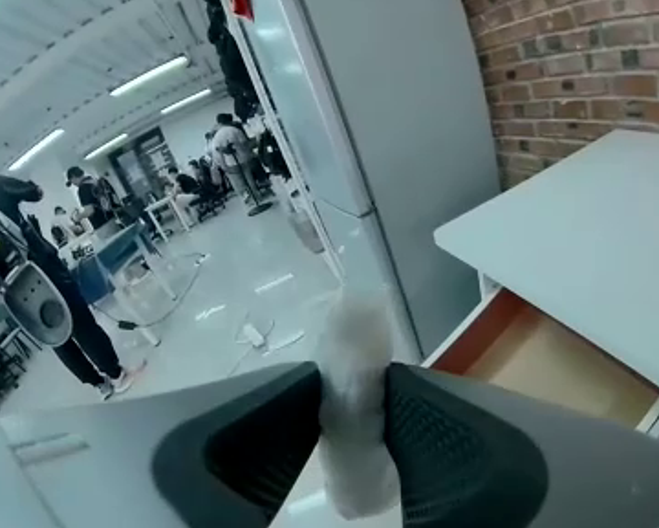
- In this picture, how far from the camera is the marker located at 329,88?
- not in view
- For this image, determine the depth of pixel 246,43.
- approx. 860 mm
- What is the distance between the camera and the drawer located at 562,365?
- approx. 348 mm
